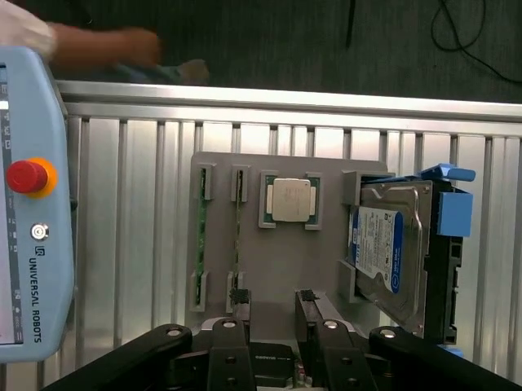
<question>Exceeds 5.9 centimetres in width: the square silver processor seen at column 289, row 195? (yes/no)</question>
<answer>no</answer>
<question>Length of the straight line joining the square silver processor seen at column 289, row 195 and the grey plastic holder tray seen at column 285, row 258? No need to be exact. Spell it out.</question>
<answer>seven centimetres</answer>
